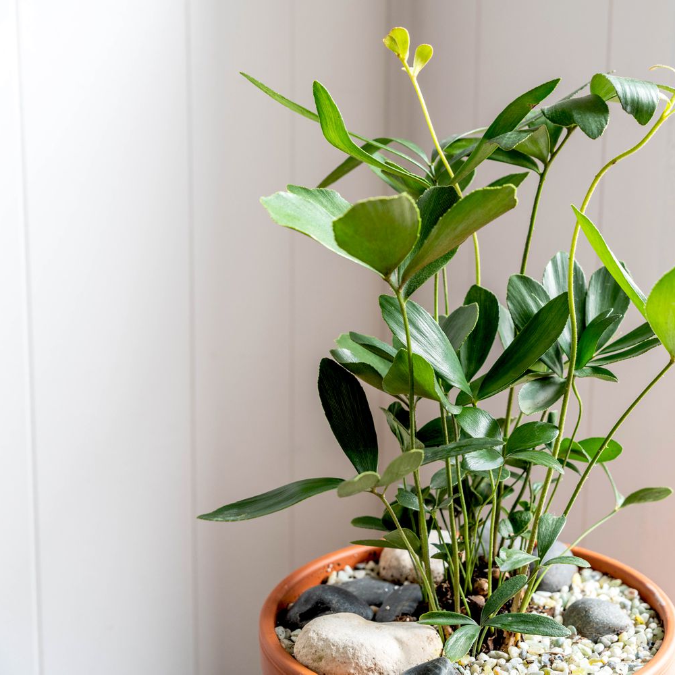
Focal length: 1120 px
At its longest, the broad green leaf located at <273, 500> measures roughly 8.1 cm.
From where the picture was taken, the large white rock located at <404, 565> is about 81.1 cm away.
